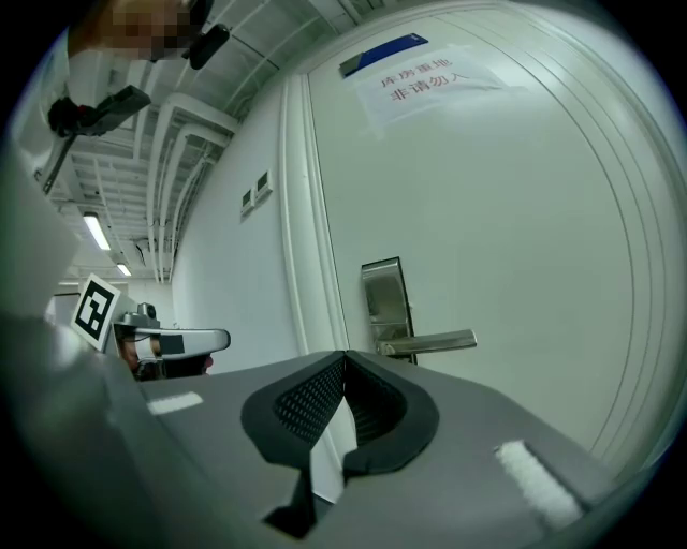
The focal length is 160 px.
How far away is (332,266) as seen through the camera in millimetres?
317

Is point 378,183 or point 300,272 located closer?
point 378,183

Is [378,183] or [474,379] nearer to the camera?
[474,379]

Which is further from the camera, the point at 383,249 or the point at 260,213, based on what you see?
the point at 260,213

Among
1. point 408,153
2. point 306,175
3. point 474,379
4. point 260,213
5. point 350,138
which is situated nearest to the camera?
point 474,379

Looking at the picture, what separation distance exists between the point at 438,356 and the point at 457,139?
0.35 metres

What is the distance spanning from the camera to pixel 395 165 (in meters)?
0.24

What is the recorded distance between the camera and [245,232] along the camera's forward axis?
20.26 inches

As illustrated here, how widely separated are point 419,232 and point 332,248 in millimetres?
165

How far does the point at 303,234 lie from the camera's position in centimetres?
34.4

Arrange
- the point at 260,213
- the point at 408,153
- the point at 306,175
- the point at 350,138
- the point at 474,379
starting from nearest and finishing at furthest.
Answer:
the point at 474,379 < the point at 408,153 < the point at 350,138 < the point at 306,175 < the point at 260,213

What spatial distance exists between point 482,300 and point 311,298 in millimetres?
298

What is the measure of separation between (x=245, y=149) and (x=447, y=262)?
921mm

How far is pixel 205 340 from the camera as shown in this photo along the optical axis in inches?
5.06

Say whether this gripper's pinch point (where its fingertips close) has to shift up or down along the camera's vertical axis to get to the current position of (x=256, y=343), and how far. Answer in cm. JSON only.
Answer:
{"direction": "down", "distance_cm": 18.4}

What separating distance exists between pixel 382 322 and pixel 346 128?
42.1cm

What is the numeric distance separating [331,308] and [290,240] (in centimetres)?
17.7

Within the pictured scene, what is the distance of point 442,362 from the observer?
21.1 cm

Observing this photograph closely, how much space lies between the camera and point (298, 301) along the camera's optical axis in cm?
34.0

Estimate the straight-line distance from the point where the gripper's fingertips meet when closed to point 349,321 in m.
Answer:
0.20

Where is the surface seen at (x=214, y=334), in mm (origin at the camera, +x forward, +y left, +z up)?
(135, 136, -62)

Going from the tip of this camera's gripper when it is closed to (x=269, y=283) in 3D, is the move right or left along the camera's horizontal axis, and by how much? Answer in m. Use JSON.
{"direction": "left", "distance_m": 0.204}

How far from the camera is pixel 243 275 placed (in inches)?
20.46

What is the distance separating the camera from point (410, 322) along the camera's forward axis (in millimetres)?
234

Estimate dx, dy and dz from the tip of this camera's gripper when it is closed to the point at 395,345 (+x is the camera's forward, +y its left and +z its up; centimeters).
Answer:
(11.3, -7.9, -5.2)

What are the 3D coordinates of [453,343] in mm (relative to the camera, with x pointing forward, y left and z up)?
(165, -129, -84)

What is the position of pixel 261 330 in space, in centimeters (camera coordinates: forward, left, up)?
(46.1, 26.5, -17.9)
